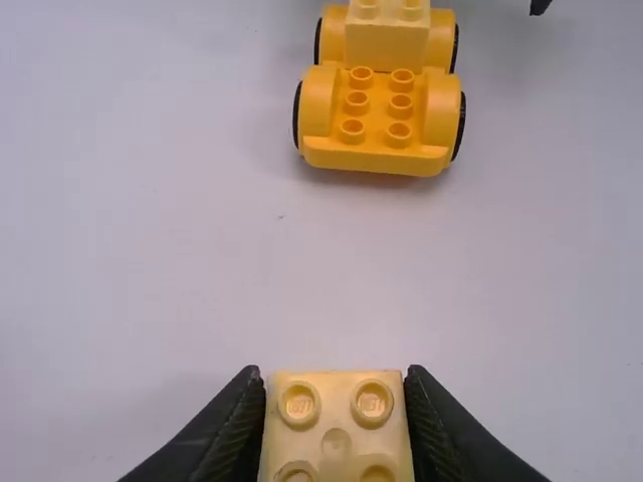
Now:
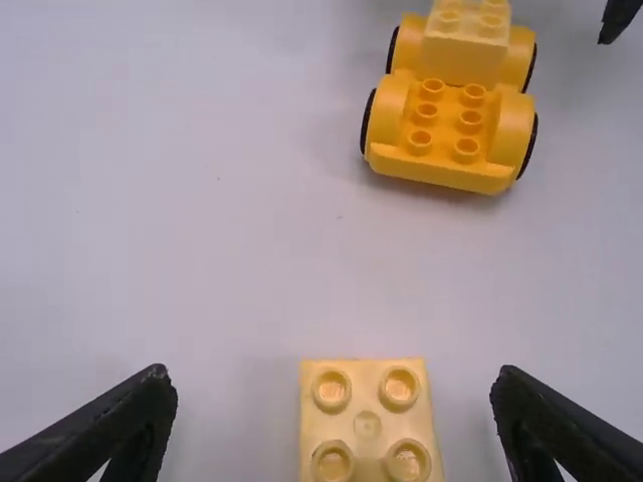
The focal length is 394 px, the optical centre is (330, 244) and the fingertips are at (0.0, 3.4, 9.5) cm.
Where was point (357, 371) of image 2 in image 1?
[327, 385]
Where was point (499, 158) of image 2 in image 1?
[433, 139]
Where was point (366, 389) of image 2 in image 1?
[336, 404]
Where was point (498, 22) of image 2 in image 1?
[417, 4]
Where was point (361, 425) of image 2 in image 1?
[329, 444]
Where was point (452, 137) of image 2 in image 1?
[384, 122]
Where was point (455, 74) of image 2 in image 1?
[382, 61]
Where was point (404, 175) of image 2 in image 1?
[340, 166]
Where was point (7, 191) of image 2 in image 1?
out of view
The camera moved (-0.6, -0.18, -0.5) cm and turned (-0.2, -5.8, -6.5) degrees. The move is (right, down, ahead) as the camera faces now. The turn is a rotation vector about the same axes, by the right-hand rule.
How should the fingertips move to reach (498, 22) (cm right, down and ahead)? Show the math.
In image 1: (417, 4)
Lens distortion: small
Without the rotation = (417, 4) rotated by (0.2, 5.8, 6.5) degrees = (488, 9)
Parallax in y = 9 - 22 = -13 px
Pixels from centre = 9 - 244 = -235 px
Depth = (focal length × move down - pixels from centre × move ahead) / parallax = (394 × (-0.18) - (-235) × (-0.5)) / (-13) = (-70.92 - 117.5) / (-13) = -188.42 / (-13) = 14.5 cm
Right of the camera ≈ 6.3 cm
Down from the camera ≈ -8.3 cm
From the fingertips = (right, down, depth) - fingertips = (6.3, -8.3, 14.5) - (0.0, 3.4, 9.5) = (6.3, -11.7, 5.0) cm
If I closed now, would that point be between the fingertips? no
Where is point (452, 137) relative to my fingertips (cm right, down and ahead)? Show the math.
In image 1: (384, 122)
Lens distortion: small
Without the rotation = (384, 122) rotated by (0.2, 5.8, 6.5) degrees = (439, 127)
Parallax in x = 439 - 452 = -13 px
Pixels from centre = 439 - 330 = 109 px
Depth = (focal length × move right - pixels from centre × move ahead) / parallax = (394 × (-0.6) - 109 × (-0.5)) / (-13) = (-236.4 - (-54.5)) / (-13) = -181.9 / (-13) = 14.0 cm
Right of the camera = (x - centre x) × depth / focal length = (452 - 330) × 14.0 / 394 = 4.3 cm
Down from the camera = (y - centre y) × depth / focal length = (137 - 244) × 14.0 / 394 = -3.8 cm
From the fingertips = (right, down, depth) - fingertips = (4.3, -3.8, 14.0) - (0.0, 3.4, 9.5) = (4.3, -7.2, 4.5) cm
If I closed now, would that point be between the fingertips? no
